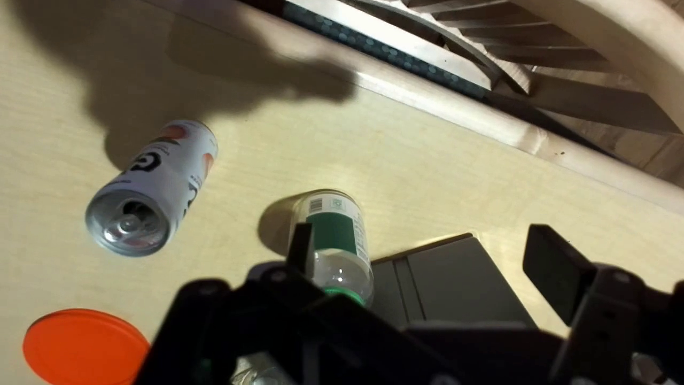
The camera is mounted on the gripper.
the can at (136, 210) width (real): 5.2 cm
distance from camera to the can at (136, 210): 26.7 cm
